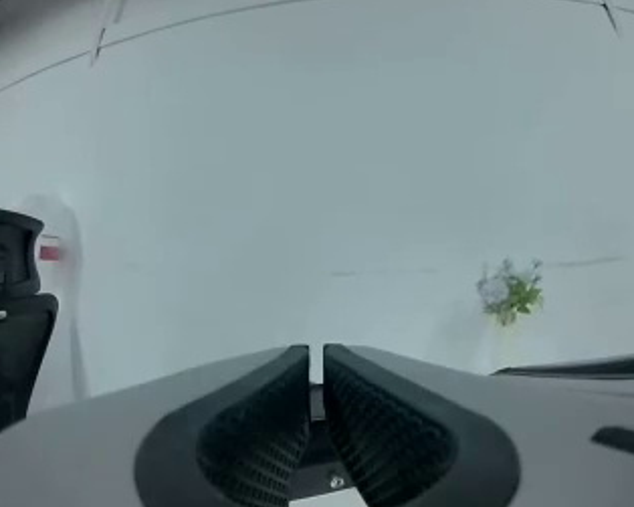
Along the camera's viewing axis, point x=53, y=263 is ninety-seven centimetres out.
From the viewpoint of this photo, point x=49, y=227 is ninety-four centimetres away.
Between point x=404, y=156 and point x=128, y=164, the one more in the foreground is point x=404, y=156.
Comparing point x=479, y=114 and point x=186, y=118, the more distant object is point x=186, y=118.
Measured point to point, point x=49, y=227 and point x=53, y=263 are fourteen centimetres apart.
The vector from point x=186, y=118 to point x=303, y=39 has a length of fifty-one centimetres.
